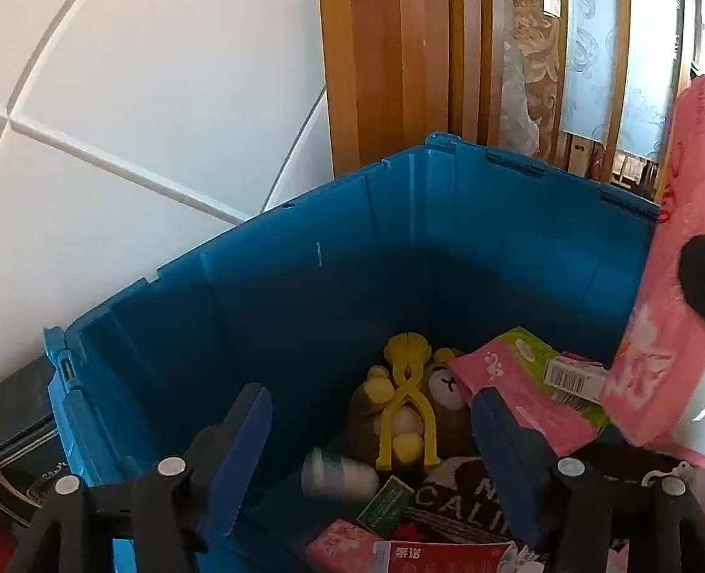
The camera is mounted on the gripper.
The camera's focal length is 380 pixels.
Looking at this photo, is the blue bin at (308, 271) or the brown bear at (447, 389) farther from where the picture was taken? The brown bear.
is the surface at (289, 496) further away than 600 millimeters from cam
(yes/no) No.
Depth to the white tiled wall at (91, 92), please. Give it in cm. ~30.3 centimeters.
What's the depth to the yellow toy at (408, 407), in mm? ~345 millimeters.
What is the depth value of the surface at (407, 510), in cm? ~25.5 centimeters.
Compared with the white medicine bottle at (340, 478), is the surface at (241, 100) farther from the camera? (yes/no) Yes.
